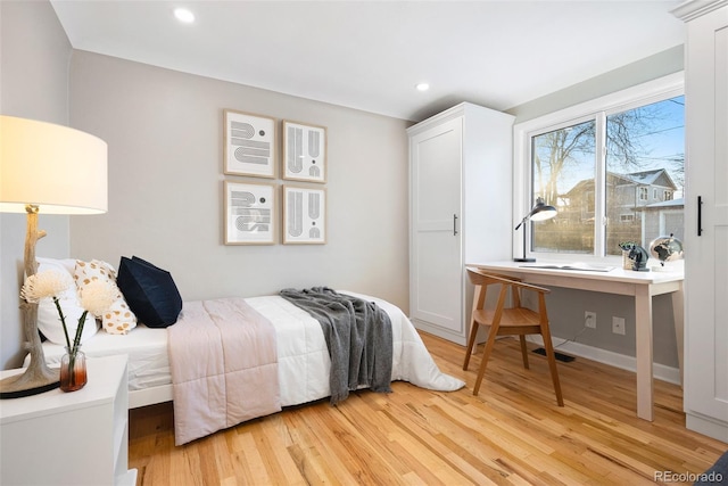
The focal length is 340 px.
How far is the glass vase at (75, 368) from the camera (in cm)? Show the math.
Edges: (78, 349), (78, 390)
Physical size ≈ 12.8 cm
Size in the image = 390 − 349 = 41 px
Depth = focal length × physical size / size in the image = 340 × 12.8 / 41 = 106.1 cm
